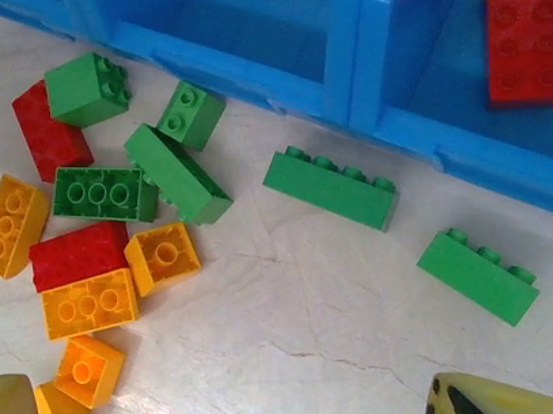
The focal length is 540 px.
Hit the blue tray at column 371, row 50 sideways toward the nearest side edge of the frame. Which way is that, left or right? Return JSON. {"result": "right"}
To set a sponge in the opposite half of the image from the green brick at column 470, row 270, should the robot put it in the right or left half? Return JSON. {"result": "left"}
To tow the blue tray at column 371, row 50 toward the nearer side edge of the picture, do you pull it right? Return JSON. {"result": "yes"}
